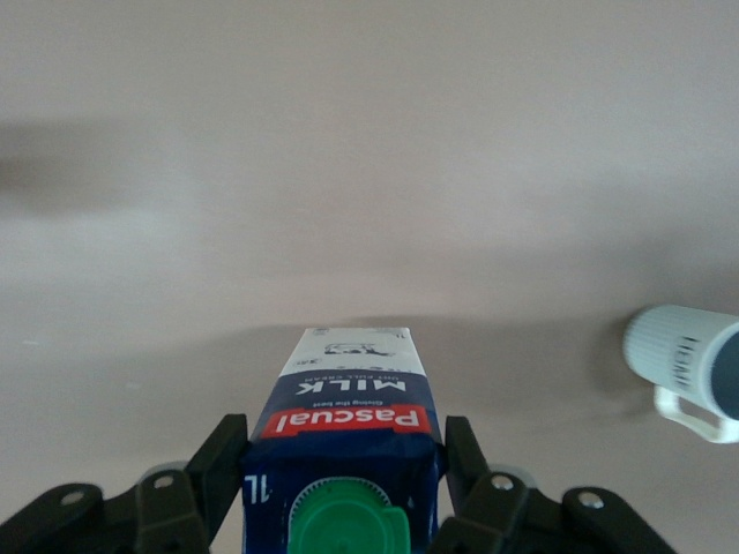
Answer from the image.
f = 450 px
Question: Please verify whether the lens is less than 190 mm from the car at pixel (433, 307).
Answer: I can't spot any car.

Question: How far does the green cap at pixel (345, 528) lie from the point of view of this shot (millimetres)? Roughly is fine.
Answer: 127 mm

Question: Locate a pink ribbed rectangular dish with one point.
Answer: I can't spot any pink ribbed rectangular dish.

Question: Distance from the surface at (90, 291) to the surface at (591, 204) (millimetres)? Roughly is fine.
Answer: 454 mm

